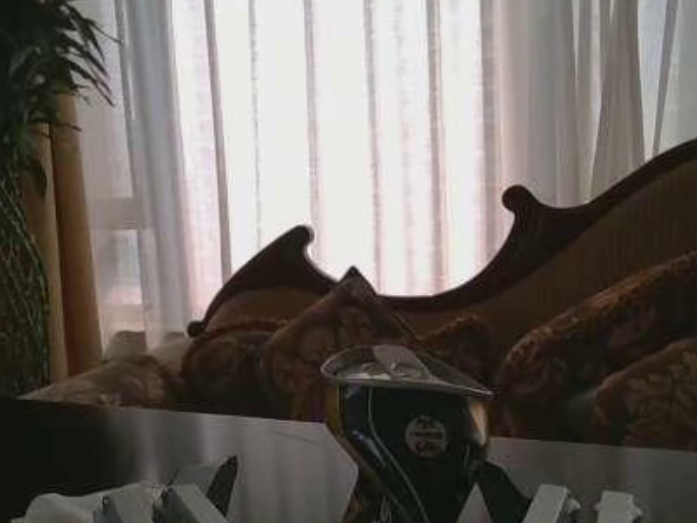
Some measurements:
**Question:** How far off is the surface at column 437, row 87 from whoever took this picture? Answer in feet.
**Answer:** 7.3 ft

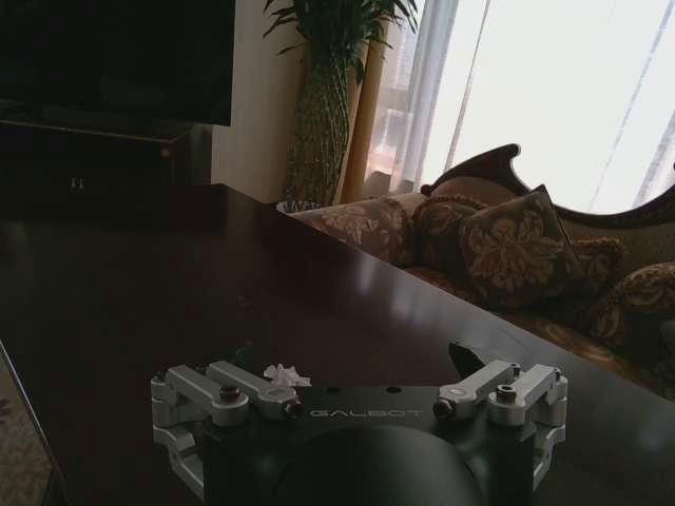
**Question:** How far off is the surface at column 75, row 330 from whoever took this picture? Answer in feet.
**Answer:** 1.2 ft

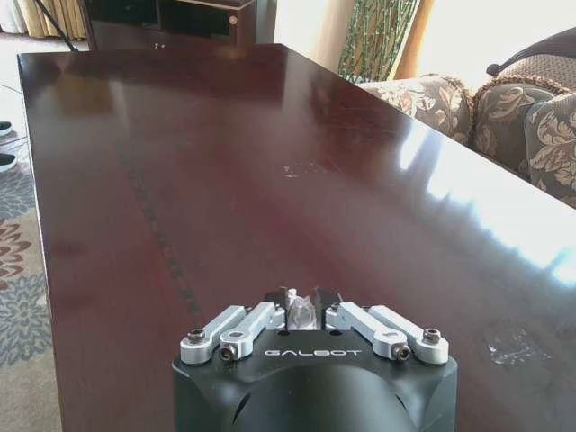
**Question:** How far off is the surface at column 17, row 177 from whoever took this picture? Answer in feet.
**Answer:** 5.1 ft

